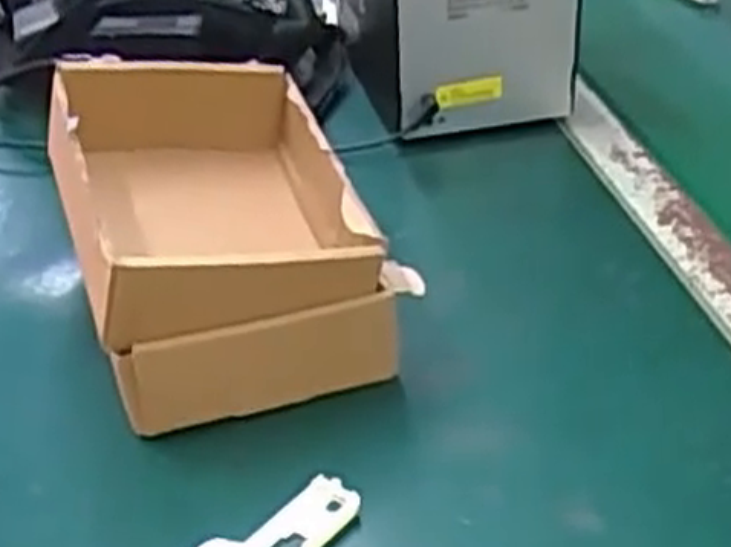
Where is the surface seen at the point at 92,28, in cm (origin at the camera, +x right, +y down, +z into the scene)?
(-19.0, -17.1, 82.0)

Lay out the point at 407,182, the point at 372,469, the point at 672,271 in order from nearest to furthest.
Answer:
the point at 372,469 < the point at 672,271 < the point at 407,182

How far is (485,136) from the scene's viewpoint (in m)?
0.801

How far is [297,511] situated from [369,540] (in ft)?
0.109

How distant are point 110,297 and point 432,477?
16.5 cm

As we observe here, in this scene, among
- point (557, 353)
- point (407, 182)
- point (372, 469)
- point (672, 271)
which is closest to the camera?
point (372, 469)

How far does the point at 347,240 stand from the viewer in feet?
1.781

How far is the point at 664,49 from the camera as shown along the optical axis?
98.9 cm

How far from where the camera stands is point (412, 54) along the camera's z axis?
2.517 ft

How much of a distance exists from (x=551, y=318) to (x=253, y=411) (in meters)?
0.166

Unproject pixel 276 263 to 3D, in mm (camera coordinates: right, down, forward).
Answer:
(-40, -4, 520)

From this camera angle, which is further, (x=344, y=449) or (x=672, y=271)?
(x=672, y=271)

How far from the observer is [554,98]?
799 mm

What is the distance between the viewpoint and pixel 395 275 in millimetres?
567

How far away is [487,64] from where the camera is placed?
2.581ft

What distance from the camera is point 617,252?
65.8cm

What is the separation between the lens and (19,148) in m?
0.788

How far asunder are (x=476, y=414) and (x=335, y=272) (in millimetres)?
99

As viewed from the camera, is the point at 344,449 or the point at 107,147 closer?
the point at 344,449

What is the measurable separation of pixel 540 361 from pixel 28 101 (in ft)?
1.473

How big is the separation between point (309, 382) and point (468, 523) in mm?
109

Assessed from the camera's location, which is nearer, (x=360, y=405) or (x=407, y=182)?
(x=360, y=405)

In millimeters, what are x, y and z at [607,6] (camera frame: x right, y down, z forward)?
(247, -272, 1207)
